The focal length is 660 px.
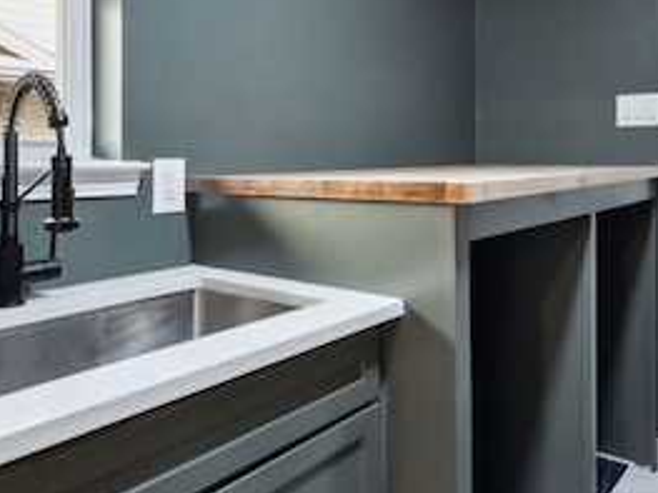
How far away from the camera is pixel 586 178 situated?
159 centimetres

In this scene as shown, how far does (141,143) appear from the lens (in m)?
1.57

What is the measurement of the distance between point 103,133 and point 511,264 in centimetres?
111

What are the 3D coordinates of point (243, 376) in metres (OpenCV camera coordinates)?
(-0.12, 0.18, 1.02)

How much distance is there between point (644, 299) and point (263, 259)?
1.48 meters

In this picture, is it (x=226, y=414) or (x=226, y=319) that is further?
(x=226, y=319)

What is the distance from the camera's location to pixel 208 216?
1.66m

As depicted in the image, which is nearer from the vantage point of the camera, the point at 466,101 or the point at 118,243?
the point at 118,243

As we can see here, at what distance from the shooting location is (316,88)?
1984mm

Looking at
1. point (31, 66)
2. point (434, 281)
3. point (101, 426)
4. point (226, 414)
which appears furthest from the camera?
point (31, 66)

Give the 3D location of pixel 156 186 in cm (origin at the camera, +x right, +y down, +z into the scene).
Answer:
(-40, -15, 159)

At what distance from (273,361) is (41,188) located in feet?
2.29

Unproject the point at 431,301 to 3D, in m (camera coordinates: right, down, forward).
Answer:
(0.20, 0.10, 1.24)

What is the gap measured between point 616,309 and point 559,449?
0.76 meters

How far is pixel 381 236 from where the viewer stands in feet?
4.26

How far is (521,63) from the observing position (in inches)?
97.9

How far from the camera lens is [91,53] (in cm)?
156

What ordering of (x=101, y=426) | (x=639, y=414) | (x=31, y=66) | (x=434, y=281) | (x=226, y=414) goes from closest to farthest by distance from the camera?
(x=101, y=426)
(x=226, y=414)
(x=434, y=281)
(x=31, y=66)
(x=639, y=414)

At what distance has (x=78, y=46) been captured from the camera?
1.54 m

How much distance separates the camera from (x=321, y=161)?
2.04 meters

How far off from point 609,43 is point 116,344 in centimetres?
190

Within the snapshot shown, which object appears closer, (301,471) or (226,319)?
(301,471)

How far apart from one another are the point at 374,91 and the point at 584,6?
34.8 inches
